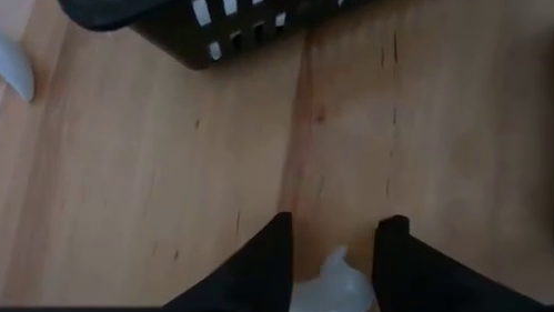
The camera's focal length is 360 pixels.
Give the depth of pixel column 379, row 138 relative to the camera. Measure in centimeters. 11.3 centimetres.
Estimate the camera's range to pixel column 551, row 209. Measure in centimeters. 10.7 centimetres.
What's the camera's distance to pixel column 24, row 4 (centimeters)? 12.6 centimetres.
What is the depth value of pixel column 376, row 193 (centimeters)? 11.0 centimetres.
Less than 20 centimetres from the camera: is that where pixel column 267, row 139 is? Yep.
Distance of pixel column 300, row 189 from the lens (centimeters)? 11.1 centimetres.
